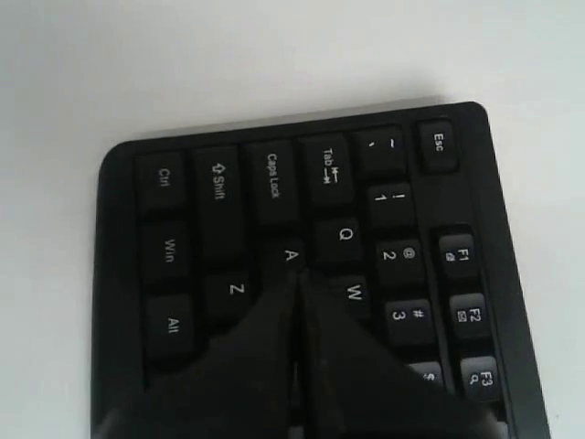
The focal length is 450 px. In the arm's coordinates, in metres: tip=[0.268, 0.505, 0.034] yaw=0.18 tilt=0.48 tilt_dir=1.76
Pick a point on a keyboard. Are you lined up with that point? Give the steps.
Keyboard: at (380, 200)
Where the gripper would land: (294, 308)
Gap right in the image ≈ 0.028 m
Gap up in the image ≈ 0.038 m
Image right, in the arm's axes = (cos(yaw), sin(yaw)) = (cos(0.18), sin(0.18)) = (0.984, 0.179)
Image up, in the arm's axes = (-sin(yaw), cos(yaw)) = (-0.179, 0.984)
Move = gap right × image right + gap up × image up = 0.028 × (0.984, 0.179) + 0.038 × (-0.179, 0.984) = (0.021, 0.042) m
Target = tip + move = (0.268, 0.505) + (0.021, 0.042) = (0.289, 0.547) m
Distance to move = √(0.021² + 0.042²) = 0.047 m
Lined up (within 0.02 m)? 0.047 ≥ 0.02, so no
